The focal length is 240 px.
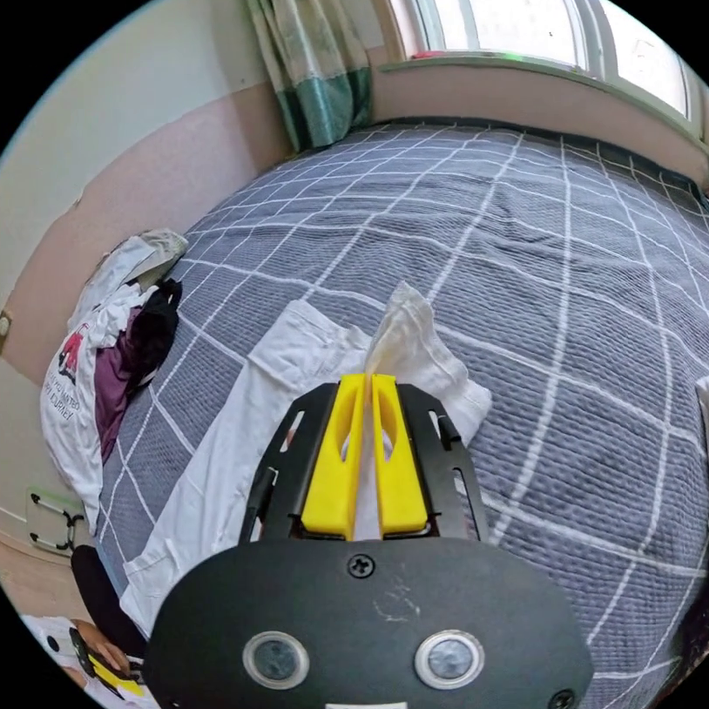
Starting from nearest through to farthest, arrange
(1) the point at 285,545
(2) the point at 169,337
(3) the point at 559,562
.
(1) the point at 285,545 < (3) the point at 559,562 < (2) the point at 169,337

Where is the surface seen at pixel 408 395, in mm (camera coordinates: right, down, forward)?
(23, 17, 100)

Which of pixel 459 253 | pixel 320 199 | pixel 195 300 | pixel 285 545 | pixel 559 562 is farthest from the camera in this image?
pixel 320 199

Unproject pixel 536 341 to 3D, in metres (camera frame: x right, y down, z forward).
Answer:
(0.200, -0.019, 0.223)

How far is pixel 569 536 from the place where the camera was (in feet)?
0.387

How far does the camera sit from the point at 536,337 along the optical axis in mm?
226

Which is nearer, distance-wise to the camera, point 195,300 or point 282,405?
point 282,405

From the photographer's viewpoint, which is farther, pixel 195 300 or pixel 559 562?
pixel 195 300

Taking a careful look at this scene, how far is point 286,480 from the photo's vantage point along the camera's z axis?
0.222 feet

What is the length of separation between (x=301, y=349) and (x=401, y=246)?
225mm

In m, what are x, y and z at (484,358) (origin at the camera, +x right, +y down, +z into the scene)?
(0.137, 0.002, 0.235)

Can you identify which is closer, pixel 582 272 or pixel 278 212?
pixel 582 272

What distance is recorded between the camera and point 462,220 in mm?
362

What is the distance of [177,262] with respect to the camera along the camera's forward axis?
683mm

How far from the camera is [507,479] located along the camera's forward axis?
0.168 m

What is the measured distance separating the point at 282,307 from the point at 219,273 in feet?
0.878

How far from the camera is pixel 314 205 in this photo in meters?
0.536

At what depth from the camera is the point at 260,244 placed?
50.2cm

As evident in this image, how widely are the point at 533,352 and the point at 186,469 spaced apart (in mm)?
435

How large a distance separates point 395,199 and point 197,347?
0.465 meters

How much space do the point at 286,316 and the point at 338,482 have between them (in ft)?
0.834

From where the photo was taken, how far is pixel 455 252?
32.7cm

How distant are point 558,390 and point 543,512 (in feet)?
0.394
